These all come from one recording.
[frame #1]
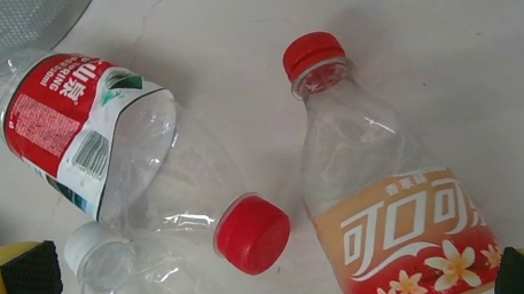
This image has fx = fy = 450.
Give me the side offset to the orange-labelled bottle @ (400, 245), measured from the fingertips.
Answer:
right by 4.1 cm
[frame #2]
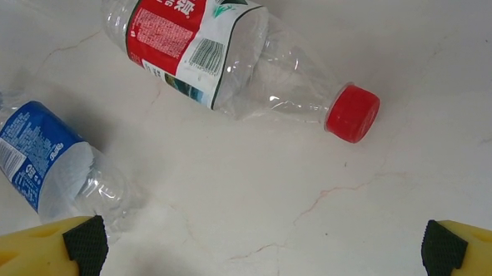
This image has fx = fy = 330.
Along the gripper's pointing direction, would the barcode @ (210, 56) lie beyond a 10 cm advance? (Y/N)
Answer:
Y
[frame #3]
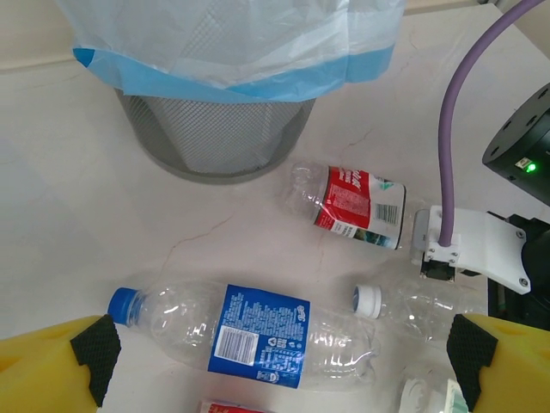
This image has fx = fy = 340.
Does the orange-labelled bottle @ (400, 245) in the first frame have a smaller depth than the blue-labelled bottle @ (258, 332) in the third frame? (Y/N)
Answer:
Y
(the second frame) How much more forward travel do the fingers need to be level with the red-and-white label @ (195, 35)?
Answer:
about 16.5 cm
